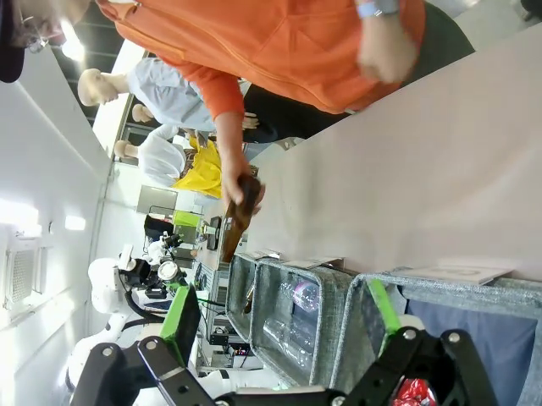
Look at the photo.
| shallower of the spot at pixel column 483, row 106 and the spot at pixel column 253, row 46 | the spot at pixel column 483, row 106 |
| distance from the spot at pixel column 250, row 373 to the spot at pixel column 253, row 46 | 98.9 centimeters |
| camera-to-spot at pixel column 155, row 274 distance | 83.6 centimeters |
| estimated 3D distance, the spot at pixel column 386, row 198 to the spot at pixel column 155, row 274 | 66.6 centimeters |
